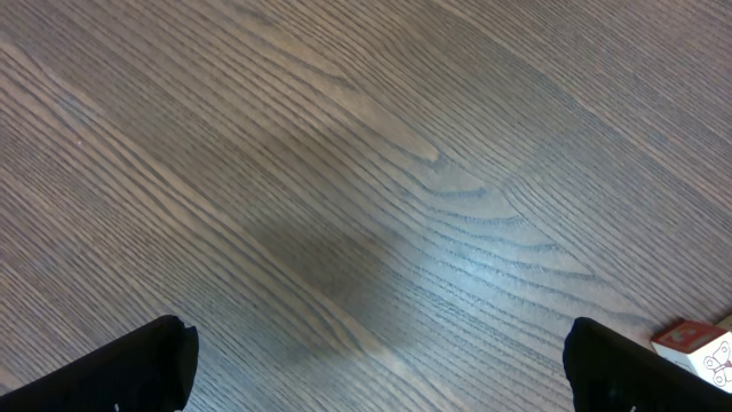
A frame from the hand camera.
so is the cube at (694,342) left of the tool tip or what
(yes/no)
No

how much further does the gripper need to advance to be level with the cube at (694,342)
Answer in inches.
Approx. 3.7 inches

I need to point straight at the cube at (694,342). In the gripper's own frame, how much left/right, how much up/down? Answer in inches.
Right by 7.9 inches and down by 4.0 inches

